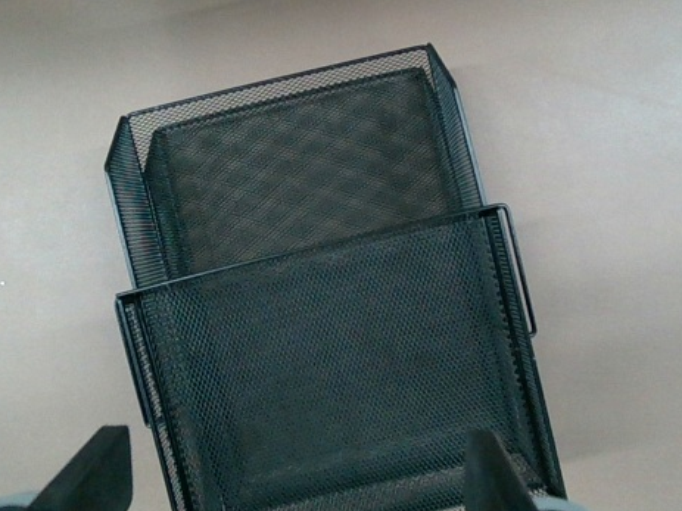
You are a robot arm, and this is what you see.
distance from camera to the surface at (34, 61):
50 centimetres
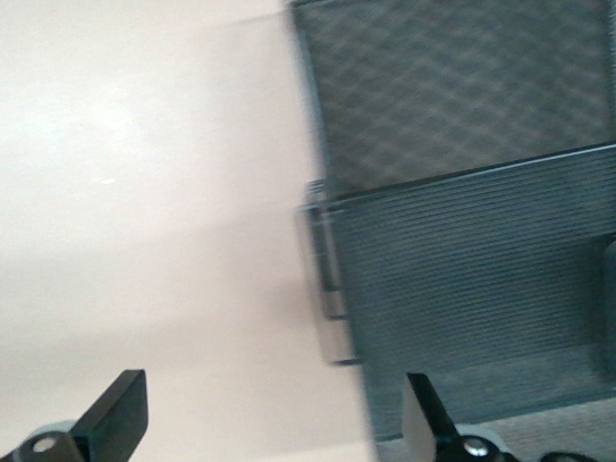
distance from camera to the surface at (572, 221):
23 centimetres
